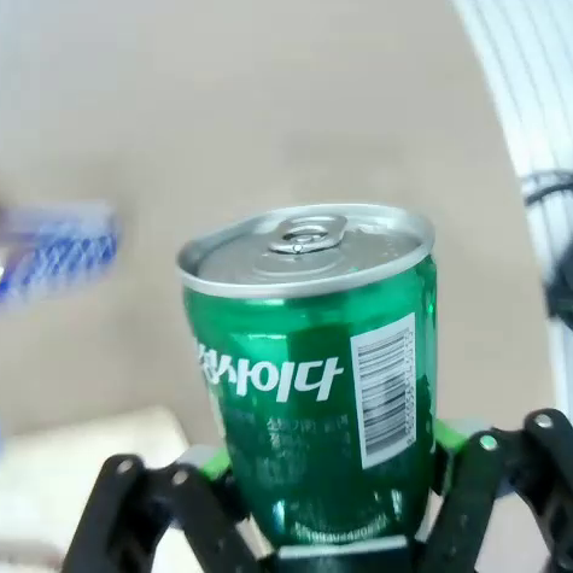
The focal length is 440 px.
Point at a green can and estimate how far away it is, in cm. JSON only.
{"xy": [311, 300], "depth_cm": 8.0}
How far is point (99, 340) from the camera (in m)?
0.369
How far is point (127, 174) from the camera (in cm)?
32.9
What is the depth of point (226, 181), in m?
0.325
